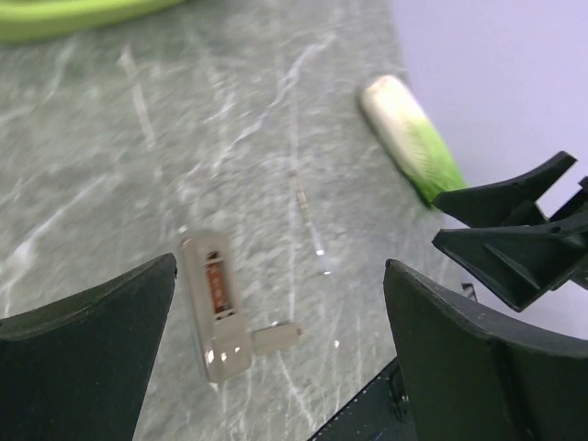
| camera-to-spot at (78, 364) distance (cm) | 8.3 |
| depth to the spot at (66, 175) (cm) | 27.2 |
| 3D distance between the spot at (466, 163) and the spot at (141, 163) (cm) | 64.7 |
| sensor-to-spot at (466, 163) distance (cm) | 73.3 |
| the spot at (299, 414) rearward offset from the spot at (47, 424) (cm) | 31.3 |
| more remote of the spot at (306, 149) and the spot at (141, 163) | spot at (306, 149) |
| Distance (the spot at (47, 424), the spot at (78, 364)) (cm) | 1.3 |
